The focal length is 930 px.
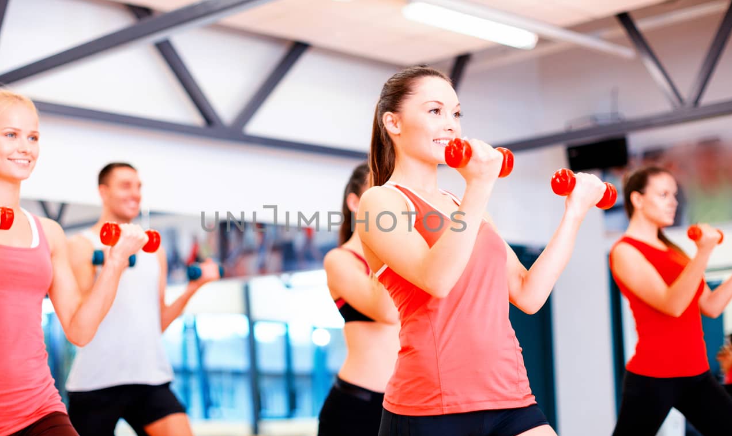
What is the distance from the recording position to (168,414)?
379cm

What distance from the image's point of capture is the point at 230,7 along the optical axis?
4.19 metres

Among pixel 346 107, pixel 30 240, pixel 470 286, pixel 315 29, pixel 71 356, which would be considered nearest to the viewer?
pixel 470 286

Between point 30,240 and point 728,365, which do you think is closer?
point 30,240

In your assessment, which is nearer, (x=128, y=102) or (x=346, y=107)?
(x=128, y=102)

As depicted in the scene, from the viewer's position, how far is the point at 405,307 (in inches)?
84.1

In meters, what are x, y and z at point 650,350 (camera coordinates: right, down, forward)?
(1.16, 0.54, 3.86)

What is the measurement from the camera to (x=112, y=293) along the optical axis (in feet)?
8.94

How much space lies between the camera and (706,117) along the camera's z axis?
6640mm

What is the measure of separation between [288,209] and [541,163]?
2801 mm

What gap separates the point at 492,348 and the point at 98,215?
4.18 m

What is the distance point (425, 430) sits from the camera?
2017 millimetres

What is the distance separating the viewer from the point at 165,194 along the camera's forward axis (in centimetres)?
623

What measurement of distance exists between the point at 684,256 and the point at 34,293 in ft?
9.12

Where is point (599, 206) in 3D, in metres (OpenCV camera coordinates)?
(0.56, -0.03, 2.25)

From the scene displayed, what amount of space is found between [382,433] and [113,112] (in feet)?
14.3

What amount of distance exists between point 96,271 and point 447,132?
2.25 meters

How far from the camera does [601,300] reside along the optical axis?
8.14m

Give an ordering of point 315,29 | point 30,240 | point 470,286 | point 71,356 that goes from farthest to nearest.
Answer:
point 315,29, point 71,356, point 30,240, point 470,286

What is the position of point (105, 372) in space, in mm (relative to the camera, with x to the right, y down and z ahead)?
(-1079, 639, 3829)

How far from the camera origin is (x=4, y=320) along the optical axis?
2.47 metres

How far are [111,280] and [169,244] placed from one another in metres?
3.56

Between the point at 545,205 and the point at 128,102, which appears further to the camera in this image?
the point at 545,205
